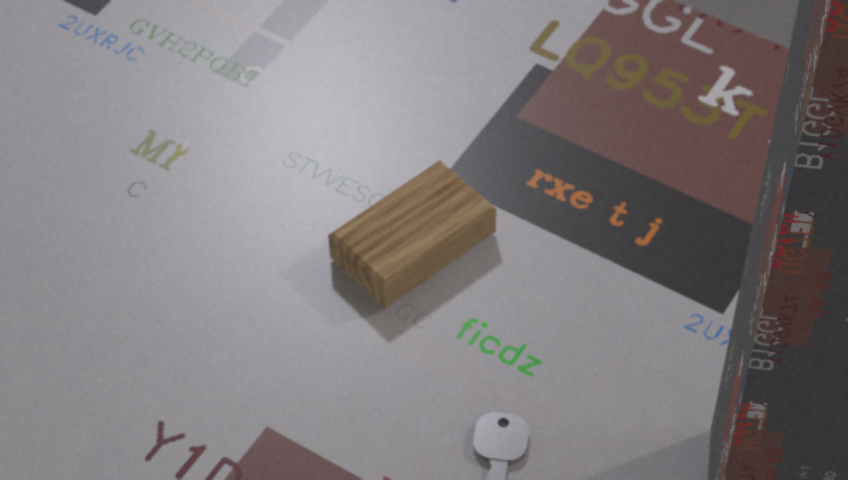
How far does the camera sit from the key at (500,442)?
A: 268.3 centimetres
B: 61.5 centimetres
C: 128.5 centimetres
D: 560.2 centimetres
B: 61.5 centimetres
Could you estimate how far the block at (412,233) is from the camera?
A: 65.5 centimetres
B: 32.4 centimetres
A: 65.5 centimetres
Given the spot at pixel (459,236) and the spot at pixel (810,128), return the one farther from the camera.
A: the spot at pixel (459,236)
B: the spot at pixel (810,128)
A: the spot at pixel (459,236)
